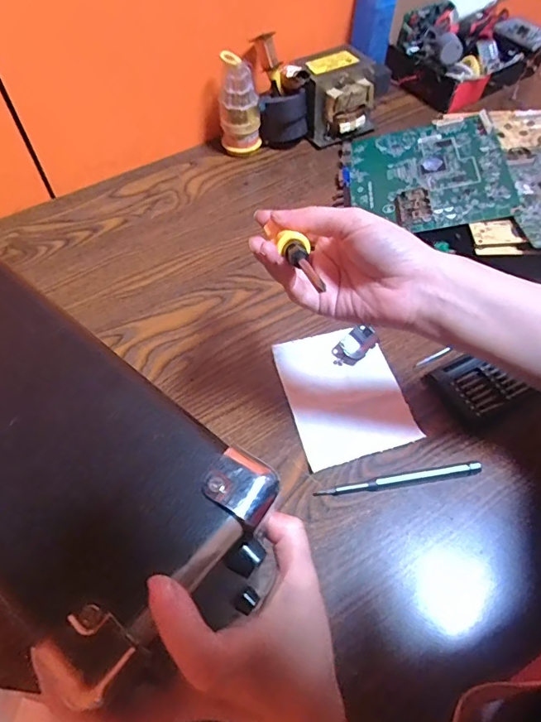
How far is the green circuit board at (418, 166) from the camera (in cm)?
58.0
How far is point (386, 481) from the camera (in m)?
0.403
